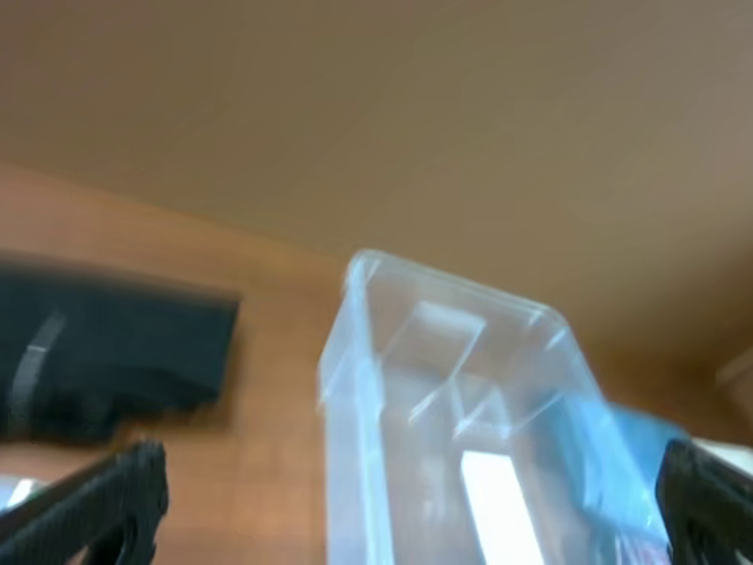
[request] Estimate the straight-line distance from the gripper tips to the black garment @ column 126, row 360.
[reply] 386mm
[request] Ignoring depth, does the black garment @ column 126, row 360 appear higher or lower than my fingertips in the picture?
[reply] higher
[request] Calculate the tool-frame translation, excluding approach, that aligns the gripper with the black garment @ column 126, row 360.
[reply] left 231mm, down 160mm
